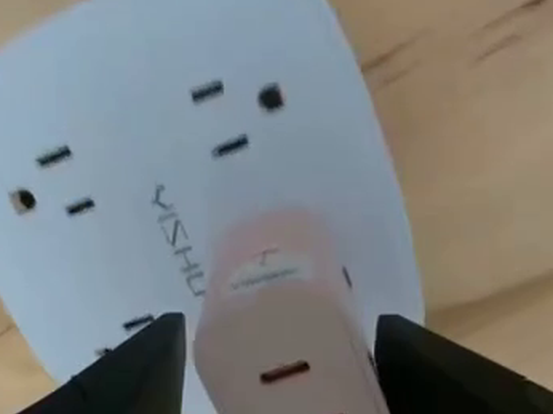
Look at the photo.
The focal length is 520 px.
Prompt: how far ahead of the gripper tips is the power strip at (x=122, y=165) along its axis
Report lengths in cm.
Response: 2.2

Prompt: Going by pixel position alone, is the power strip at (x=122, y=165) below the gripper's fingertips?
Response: No

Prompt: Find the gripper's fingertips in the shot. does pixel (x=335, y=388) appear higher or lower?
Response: Lower

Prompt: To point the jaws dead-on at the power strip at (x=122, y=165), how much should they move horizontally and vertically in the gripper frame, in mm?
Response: 37 left; 33 up

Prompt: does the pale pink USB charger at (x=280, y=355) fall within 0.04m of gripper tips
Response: Yes

